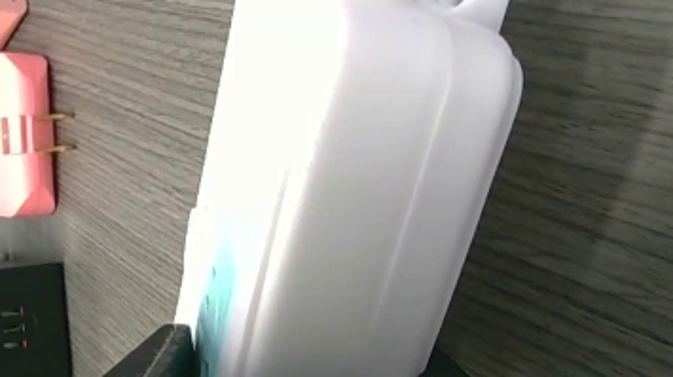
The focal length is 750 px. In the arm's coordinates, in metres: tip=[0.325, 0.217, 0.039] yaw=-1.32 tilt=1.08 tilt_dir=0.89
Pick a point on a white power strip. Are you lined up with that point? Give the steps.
White power strip: pixel (368, 103)
Where the gripper would land if it went straight down: (390, 331)
Error right in the image: about 0.045 m, after correcting for the viewing angle (in raw pixels, the point is left of the landing spot)
Error up in the image: about 0.043 m
Image right, in the arm's axes = (cos(yaw), sin(yaw)) = (cos(-1.32), sin(-1.32)) = (0.248, -0.969)
Image up, in the arm's axes = (-sin(yaw), cos(yaw)) = (0.969, 0.248)
Move = error right * image right + error up * image up = 0.045 * (0.248, -0.969) + 0.043 * (0.969, 0.248) = (0.053, -0.033) m
New position = tip + move = (0.325, 0.217) + (0.053, -0.033) = (0.378, 0.184) m
Length of the move = sqrt(0.053^2 + (-0.033)^2) = 0.062 m
Lined up (within 0.02 m)? 0.062 >= 0.02, so no
